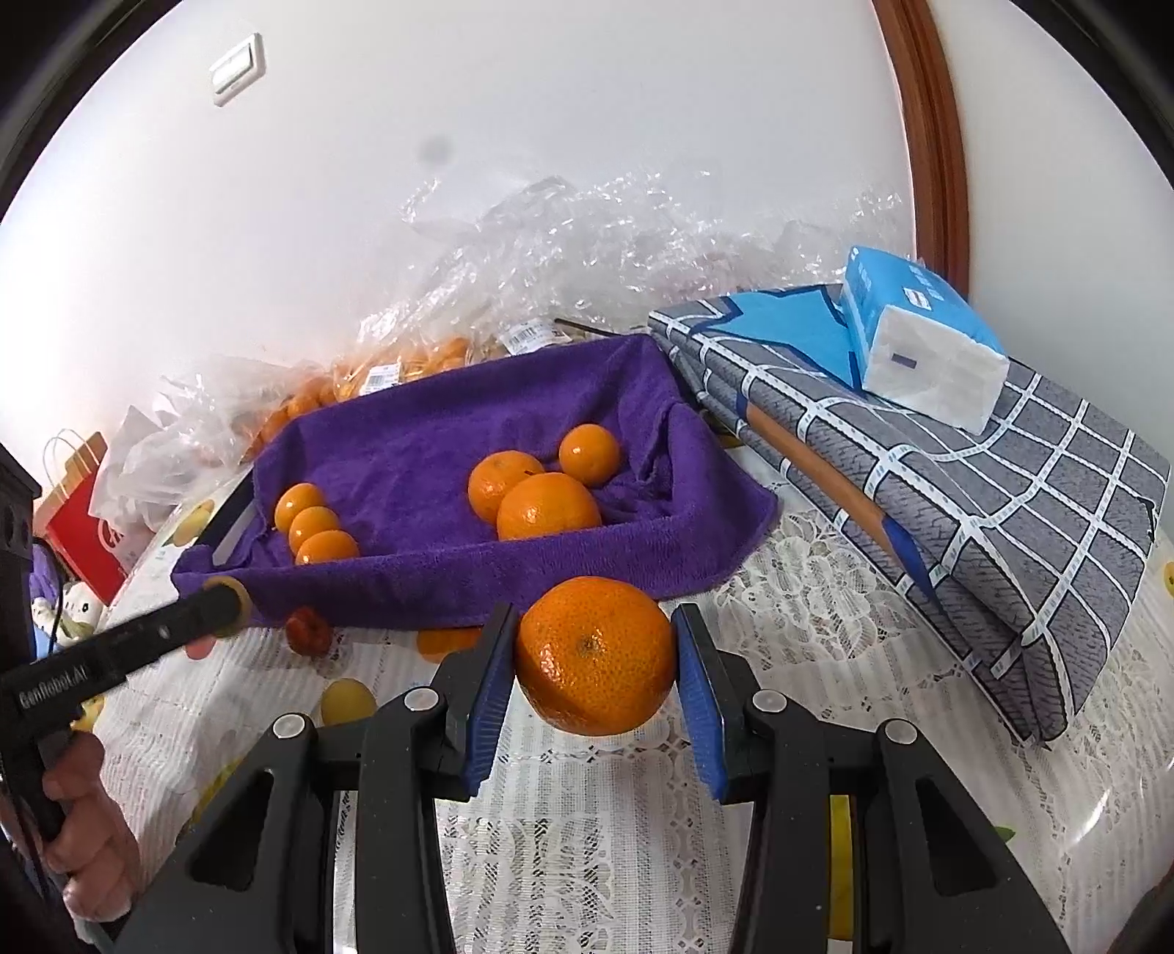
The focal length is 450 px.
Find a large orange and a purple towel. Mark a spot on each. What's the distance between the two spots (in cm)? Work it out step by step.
Large orange: at (503, 468), depth: about 21.3 cm
Purple towel: at (389, 459), depth: about 31.1 cm
Gap in the image plane: about 11.0 cm
Depth gap = 31.1 - 21.3 = 9.8 cm
Distance = sqrt(gap in the image plane^2 + depth gap^2) = sqrt(11.0^2 + 9.8^2) = 14.7 cm
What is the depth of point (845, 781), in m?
0.062
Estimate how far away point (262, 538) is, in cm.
26.1
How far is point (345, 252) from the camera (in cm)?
41.2
